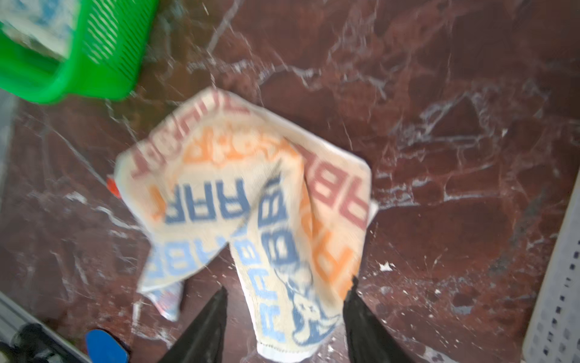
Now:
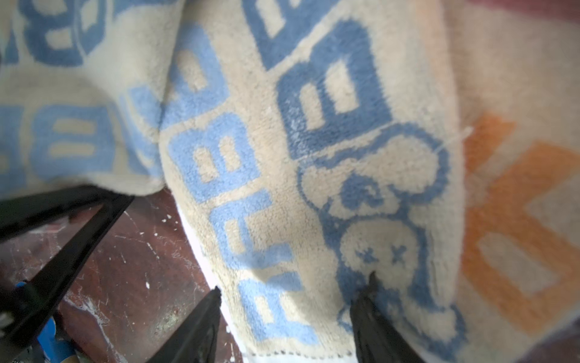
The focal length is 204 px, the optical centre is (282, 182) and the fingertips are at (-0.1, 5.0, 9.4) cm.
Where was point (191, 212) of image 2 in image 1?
[241, 268]
